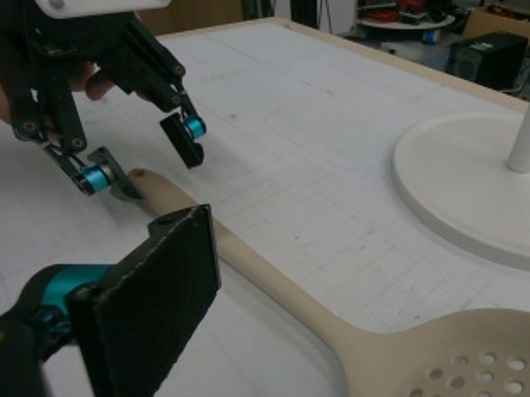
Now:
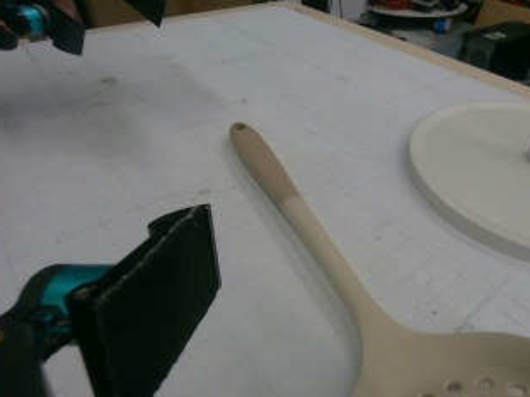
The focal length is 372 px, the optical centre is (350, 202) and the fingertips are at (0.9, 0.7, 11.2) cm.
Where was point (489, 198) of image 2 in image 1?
[471, 205]
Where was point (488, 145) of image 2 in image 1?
[470, 154]
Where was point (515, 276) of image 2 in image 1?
[496, 280]
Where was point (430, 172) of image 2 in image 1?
[413, 182]
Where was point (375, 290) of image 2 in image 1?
[361, 297]
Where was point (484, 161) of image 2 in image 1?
[466, 169]
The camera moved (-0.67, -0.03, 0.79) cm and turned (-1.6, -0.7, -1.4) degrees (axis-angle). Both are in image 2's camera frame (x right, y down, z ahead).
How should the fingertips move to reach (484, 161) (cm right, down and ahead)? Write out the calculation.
In image 1: (466, 169)
Lens distortion: small
With the camera's turn undone = (466, 169) rotated by (1.6, 0.7, 1.4) degrees = (472, 161)
Disparity in x = 472 - 484 = -12 px
Pixels from centre = 472 - 350 = 122 px
Depth = (focal length * move right - pixels from centre * move ahead) / disparity = (372 * (-0.67) - 122 * 0.79) / (-12) = (-249.24 - 96.38) / (-12) = -345.62 / (-12) = 28.8 cm
Right of the camera = (x - centre x) * depth / focal length = (484 - 350) * 28.8 / 372 = 10.4 cm
Down from the camera = (y - centre y) * depth / focal length = (161 - 202) * 28.8 / 372 = -3.2 cm
Offset = (right, down, depth) - fingertips = (10.4, -3.2, 28.8) - (0.9, 0.7, 11.2) = (9.5, -3.9, 17.6) cm
Between the fingers? no
